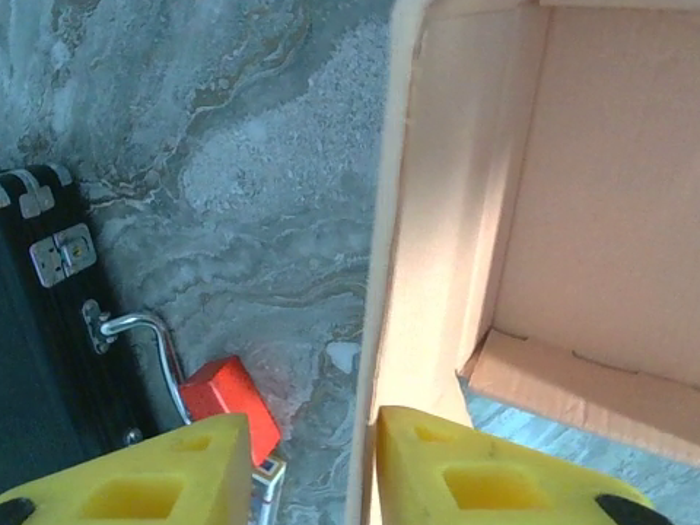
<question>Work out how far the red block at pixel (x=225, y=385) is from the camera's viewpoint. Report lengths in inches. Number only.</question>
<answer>12.9</answer>
